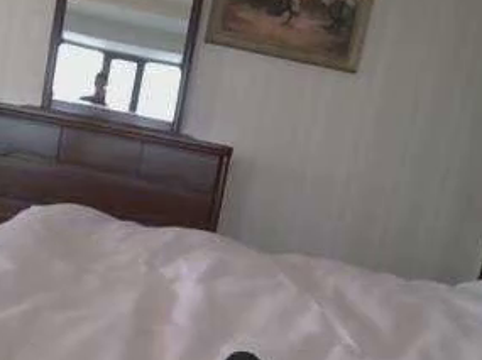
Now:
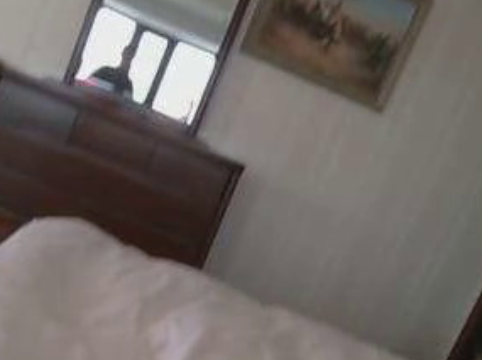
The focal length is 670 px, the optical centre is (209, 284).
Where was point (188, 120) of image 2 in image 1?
[169, 119]
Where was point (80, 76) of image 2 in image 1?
[57, 99]
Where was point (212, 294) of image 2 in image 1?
[219, 245]
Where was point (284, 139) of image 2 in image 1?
[266, 118]
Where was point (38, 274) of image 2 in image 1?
[44, 239]
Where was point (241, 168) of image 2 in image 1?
[229, 150]
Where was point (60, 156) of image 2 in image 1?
[52, 176]
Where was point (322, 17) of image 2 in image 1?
out of view
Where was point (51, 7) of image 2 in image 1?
[16, 39]
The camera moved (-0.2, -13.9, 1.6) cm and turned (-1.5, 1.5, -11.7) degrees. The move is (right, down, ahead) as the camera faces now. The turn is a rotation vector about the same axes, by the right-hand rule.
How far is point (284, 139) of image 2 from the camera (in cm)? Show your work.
Match in image 1: (266, 118)
Lens distortion: small
Without the rotation = (266, 118) rotated by (1.5, -1.5, 11.7) degrees = (283, 113)
Disparity in y = 113 - 139 = -26 px
Pixels from centre = 113 - 284 = -171 px
Depth = (focal length · move down - pixels from centre · move ahead) / disparity = (670 · (-13.9) - (-171) · 1.6) / (-26) = (-9313 - (-273.6)) / (-26) = -9039.4 / (-26) = 347.7 cm
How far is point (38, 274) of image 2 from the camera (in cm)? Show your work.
Match in image 1: (44, 239)
Lens distortion: small
Without the rotation = (44, 239) rotated by (1.5, -1.5, 11.7) degrees = (39, 186)
Disparity in y = 186 - 274 = -88 px
Pixels from centre = 186 - 284 = -98 px
Depth = (focal length · move down - pixels from centre · move ahead) / disparity = (670 · (-13.9) - (-98) · 1.6) / (-88) = (-9313 - (-156.8)) / (-88) = -9156.2 / (-88) = 104.0 cm
